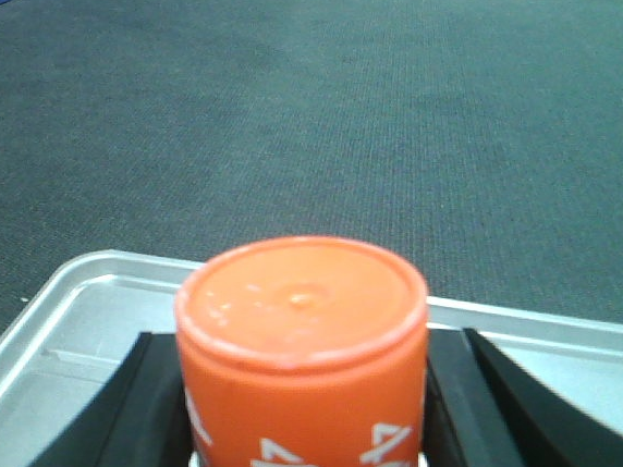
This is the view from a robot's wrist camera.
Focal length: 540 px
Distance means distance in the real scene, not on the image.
If I drew a straight line from the point at (469, 172) to the point at (602, 432), how long would it be?
Answer: Approximately 22.0 cm
Tell me the distance from the viewpoint to the capacitor seen at (301, 338).
Answer: Approximately 7.8 cm
Can you tell me which is farther away, the point at (309, 0) or the point at (31, 148)?
Answer: The point at (309, 0)
